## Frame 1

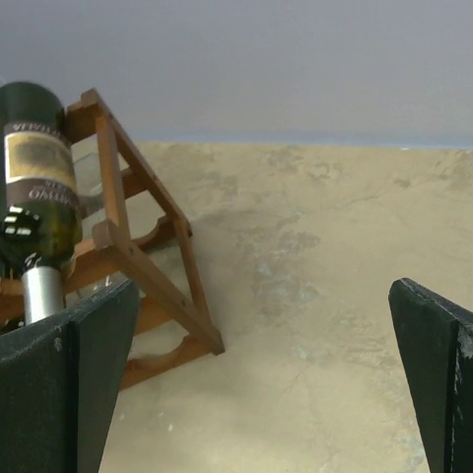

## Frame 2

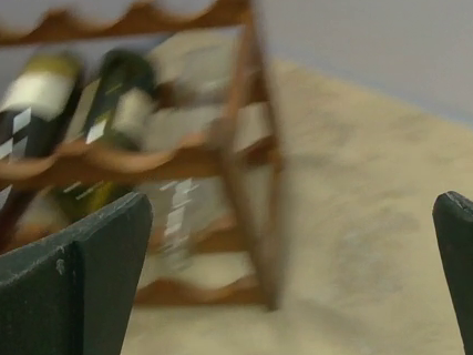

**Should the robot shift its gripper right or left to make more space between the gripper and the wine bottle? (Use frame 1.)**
right

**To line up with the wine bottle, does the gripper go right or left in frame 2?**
left

